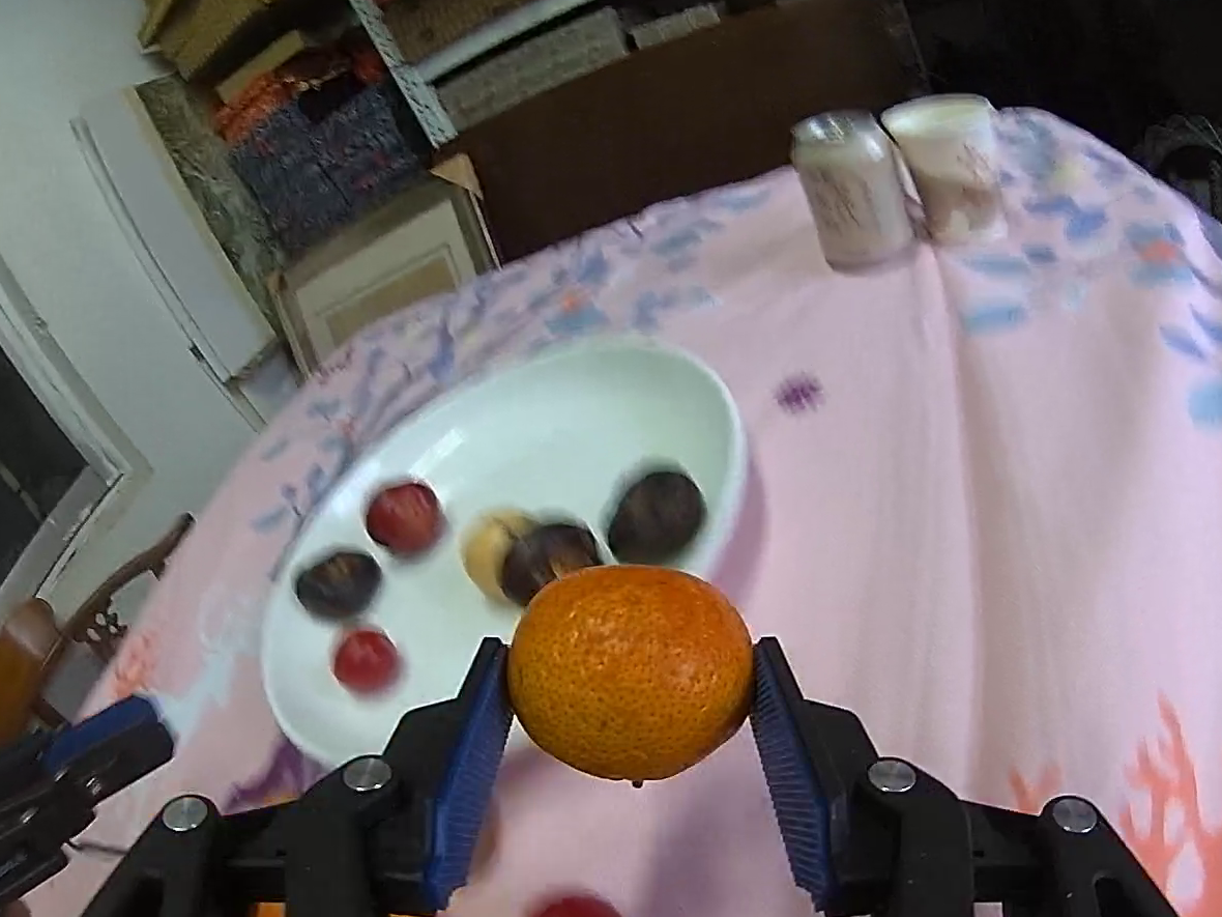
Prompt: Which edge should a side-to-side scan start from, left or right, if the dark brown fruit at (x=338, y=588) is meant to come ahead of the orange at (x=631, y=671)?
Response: Left

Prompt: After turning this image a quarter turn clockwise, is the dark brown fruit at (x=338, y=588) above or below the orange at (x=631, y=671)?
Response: Above

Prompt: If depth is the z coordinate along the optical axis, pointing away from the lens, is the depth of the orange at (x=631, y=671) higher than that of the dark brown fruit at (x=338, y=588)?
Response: No

